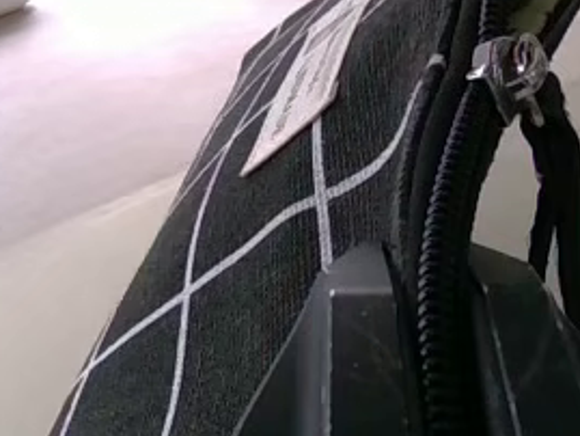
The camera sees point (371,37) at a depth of 13 cm.
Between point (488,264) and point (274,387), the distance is 3 cm.
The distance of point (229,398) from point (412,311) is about 4 cm.
